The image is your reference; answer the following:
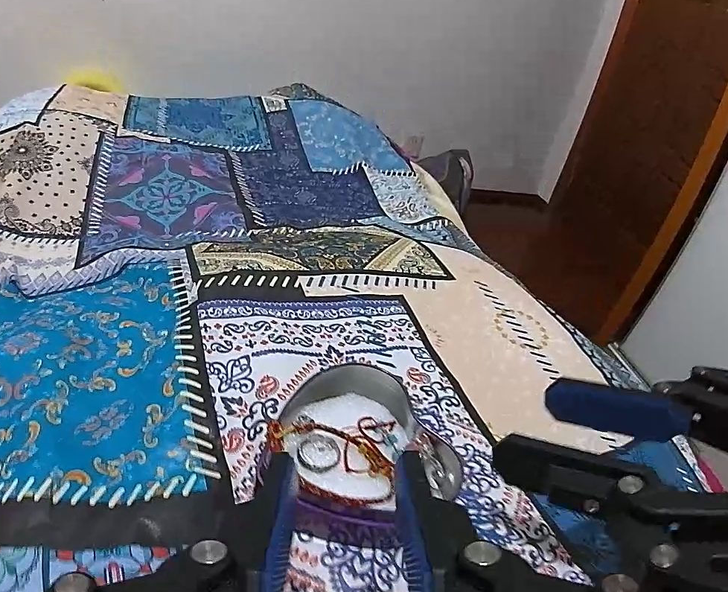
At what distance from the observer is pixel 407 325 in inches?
14.15

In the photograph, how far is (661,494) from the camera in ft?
0.308

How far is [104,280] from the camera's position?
1.244 ft

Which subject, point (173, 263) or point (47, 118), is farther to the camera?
point (47, 118)

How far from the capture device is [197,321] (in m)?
0.296

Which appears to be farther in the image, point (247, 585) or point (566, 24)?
point (566, 24)

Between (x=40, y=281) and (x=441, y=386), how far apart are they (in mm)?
390

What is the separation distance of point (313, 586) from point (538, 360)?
272 mm

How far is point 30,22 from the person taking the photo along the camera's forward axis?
2.911 ft

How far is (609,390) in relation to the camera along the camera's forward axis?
0.494ft

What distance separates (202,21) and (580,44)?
5.355ft

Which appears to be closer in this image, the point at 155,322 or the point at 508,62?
the point at 155,322

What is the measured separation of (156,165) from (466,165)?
134.0cm

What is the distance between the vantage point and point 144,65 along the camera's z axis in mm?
1171

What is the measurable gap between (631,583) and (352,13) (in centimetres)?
163.6

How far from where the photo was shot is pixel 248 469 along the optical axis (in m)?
0.231

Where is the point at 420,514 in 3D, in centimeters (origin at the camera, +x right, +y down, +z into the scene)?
(1.2, 4.6, 8.9)

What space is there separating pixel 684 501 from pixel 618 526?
0.064ft

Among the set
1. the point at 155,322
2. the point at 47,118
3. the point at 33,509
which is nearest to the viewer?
the point at 33,509

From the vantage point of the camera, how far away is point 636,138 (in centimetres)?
165.6

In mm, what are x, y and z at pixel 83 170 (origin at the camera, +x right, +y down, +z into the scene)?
(-366, -178, 510)

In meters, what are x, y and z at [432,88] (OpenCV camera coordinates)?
(0.273, -0.822, 1.669)

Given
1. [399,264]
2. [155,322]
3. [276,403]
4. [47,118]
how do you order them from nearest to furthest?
[276,403]
[155,322]
[399,264]
[47,118]
